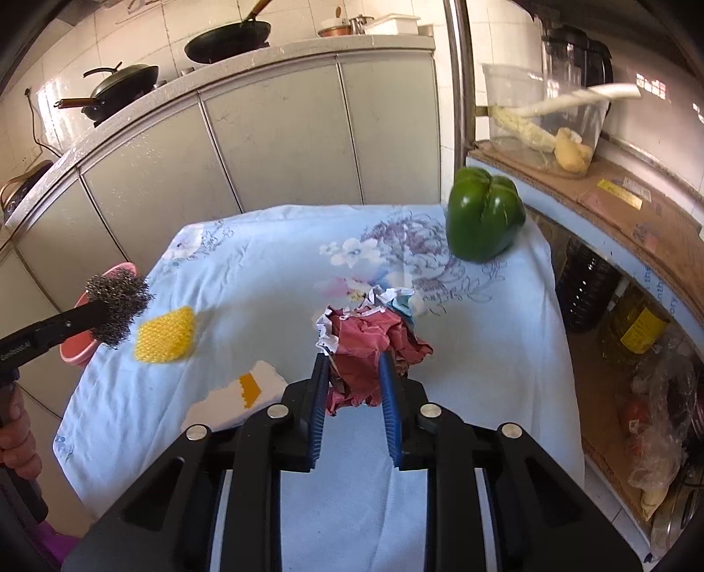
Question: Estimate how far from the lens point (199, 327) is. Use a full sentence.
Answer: Point (199, 327) appears at a camera distance of 0.246 m.

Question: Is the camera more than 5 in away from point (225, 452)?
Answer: no

